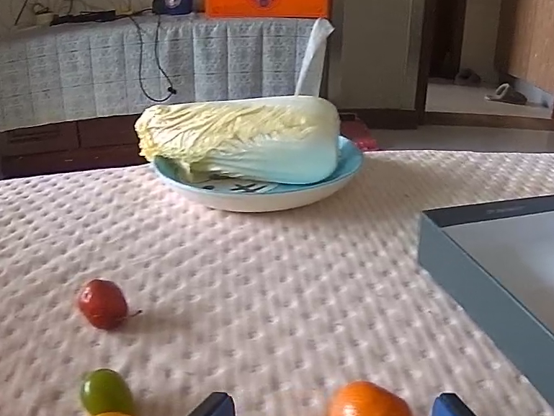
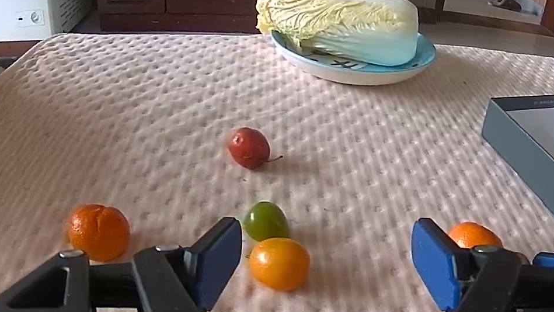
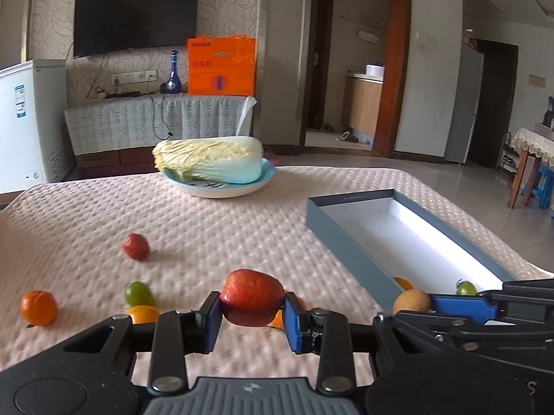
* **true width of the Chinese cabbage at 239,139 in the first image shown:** 73 mm
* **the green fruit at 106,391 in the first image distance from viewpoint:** 250 mm
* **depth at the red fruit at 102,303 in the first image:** 311 mm
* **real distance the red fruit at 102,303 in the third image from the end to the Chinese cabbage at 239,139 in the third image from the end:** 221 mm
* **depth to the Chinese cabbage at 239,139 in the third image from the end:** 472 mm
